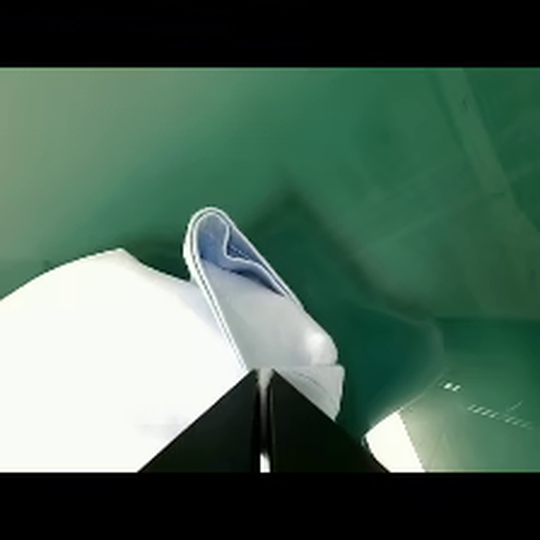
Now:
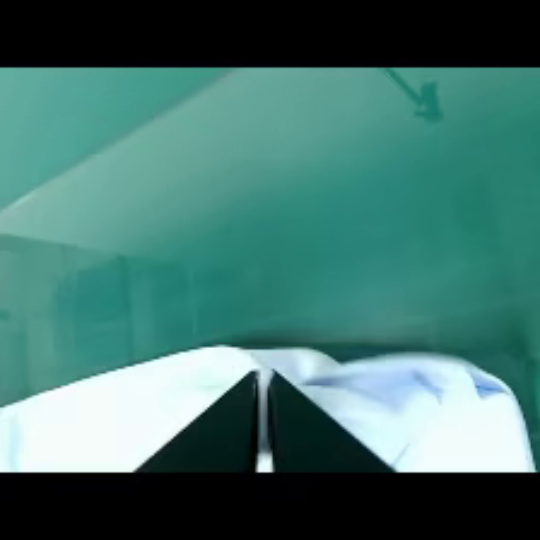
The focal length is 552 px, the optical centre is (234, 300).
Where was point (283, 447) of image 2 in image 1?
on the gripper
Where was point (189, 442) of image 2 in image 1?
on the gripper
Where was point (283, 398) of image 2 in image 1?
on the gripper
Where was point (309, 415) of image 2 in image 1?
on the gripper
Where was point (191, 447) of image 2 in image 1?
on the gripper
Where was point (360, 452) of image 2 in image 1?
on the gripper
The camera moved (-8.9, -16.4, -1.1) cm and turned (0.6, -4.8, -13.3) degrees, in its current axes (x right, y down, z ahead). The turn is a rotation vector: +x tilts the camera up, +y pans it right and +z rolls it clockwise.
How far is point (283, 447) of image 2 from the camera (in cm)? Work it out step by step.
Same point in image 1: it moves with the camera, so can't triangulate
Estimated depth ≈ 13.9 cm
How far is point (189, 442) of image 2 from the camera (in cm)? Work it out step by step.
Same point in image 1: it moves with the camera, so can't triangulate
Estimated depth ≈ 13.7 cm
